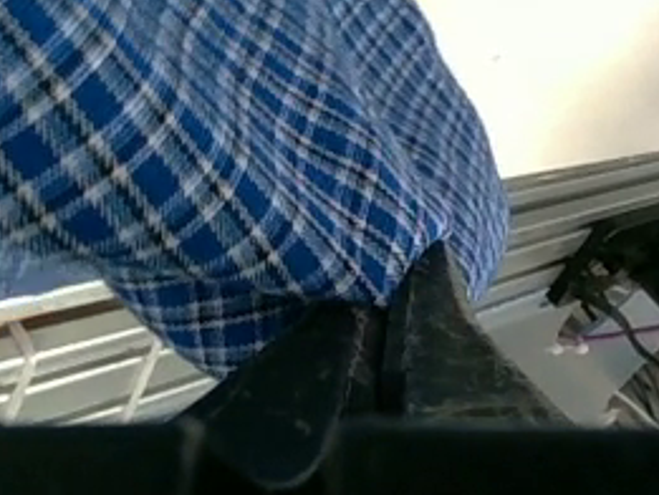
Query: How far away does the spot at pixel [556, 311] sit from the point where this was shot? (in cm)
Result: about 62.4 centimeters
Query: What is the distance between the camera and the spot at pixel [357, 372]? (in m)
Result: about 0.095 meters
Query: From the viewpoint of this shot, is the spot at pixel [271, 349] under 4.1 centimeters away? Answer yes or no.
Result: no
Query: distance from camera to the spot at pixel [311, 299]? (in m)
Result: about 0.120 meters
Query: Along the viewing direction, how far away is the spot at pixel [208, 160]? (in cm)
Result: about 12.3 centimeters
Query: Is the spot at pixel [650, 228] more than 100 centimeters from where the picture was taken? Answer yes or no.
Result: no
